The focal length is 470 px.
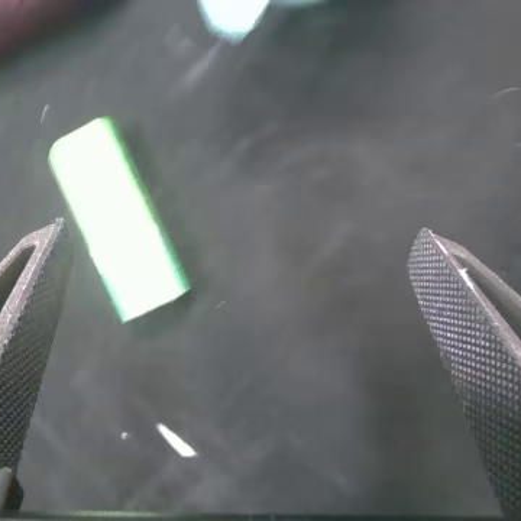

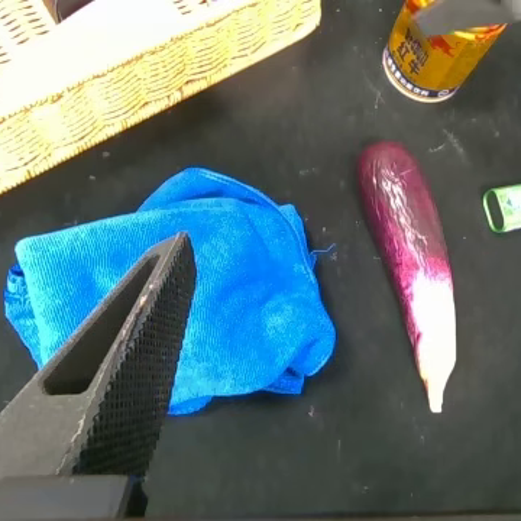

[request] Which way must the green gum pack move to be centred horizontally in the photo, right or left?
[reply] left
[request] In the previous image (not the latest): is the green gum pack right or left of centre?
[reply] left
